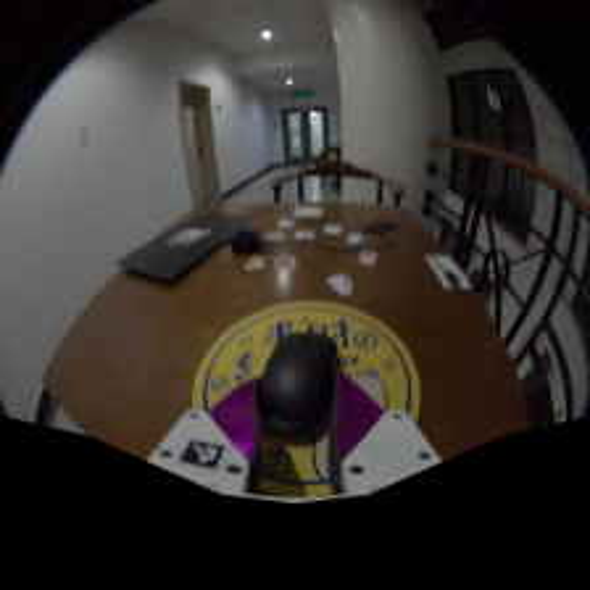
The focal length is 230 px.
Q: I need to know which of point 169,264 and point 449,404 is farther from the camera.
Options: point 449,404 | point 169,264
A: point 169,264
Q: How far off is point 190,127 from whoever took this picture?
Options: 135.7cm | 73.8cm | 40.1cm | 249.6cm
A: 249.6cm
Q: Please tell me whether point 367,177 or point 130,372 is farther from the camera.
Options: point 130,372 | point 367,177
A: point 367,177
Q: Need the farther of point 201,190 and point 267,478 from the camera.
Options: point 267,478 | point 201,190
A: point 201,190
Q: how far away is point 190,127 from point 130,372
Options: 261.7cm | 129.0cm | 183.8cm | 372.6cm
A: 372.6cm
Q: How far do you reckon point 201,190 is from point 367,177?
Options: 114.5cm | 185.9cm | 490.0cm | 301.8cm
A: 301.8cm
